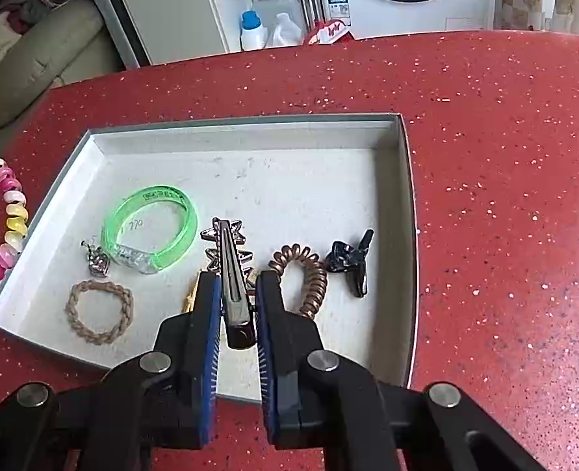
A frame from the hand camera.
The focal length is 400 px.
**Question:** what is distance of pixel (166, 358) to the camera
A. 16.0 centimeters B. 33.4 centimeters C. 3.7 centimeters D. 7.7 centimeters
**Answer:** D

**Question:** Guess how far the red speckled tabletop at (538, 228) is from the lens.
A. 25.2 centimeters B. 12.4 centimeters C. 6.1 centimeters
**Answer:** A

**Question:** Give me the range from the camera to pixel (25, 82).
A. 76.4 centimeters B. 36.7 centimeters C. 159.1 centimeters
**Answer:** A

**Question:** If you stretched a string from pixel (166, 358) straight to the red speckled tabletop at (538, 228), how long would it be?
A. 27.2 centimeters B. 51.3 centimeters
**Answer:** A

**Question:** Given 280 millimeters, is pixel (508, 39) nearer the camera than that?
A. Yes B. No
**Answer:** B

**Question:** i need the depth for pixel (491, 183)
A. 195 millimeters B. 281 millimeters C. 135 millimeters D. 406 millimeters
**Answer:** B

